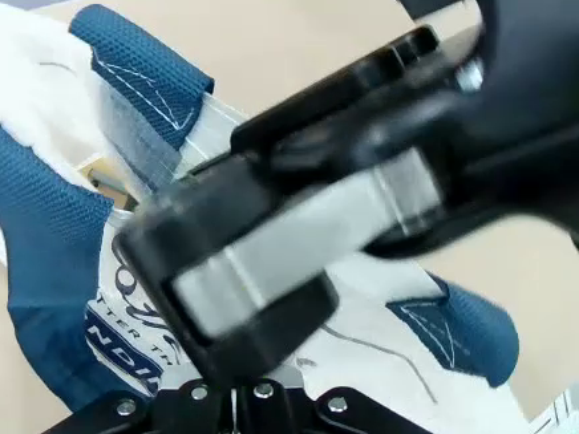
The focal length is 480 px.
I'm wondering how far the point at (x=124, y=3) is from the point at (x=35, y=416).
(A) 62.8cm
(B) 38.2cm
B
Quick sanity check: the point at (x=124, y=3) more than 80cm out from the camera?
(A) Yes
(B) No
B
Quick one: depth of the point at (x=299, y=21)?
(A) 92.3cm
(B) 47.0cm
B
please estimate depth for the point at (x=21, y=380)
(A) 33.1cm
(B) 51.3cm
A
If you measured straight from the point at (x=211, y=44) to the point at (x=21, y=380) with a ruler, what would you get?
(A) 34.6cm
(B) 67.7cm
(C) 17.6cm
A
